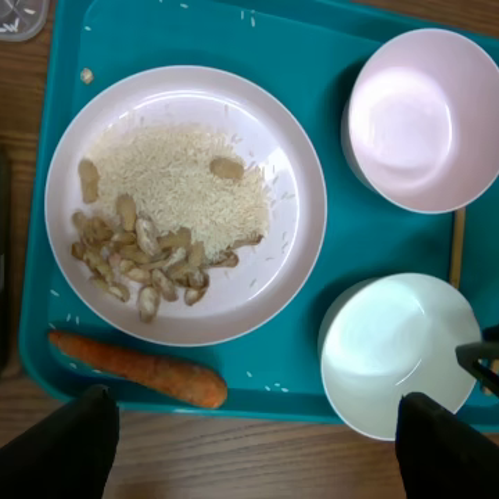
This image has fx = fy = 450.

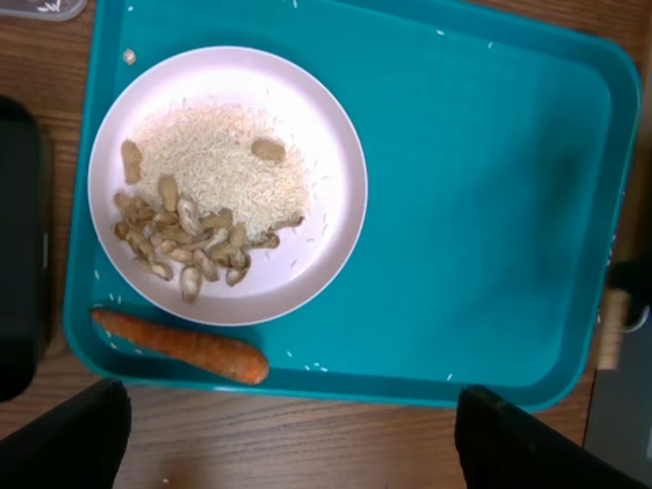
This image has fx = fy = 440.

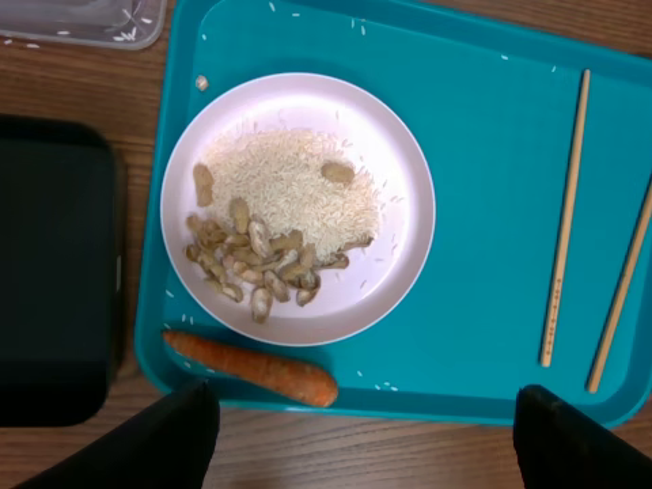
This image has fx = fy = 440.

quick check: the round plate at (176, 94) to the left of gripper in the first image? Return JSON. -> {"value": true}
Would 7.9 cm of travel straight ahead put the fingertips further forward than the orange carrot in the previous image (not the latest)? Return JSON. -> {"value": false}
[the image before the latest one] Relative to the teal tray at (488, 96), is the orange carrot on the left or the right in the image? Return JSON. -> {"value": "left"}
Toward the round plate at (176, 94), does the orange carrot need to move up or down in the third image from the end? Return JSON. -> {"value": "up"}
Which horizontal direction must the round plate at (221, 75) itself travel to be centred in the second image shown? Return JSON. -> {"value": "right"}
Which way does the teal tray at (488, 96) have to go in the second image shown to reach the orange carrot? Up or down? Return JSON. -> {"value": "down"}
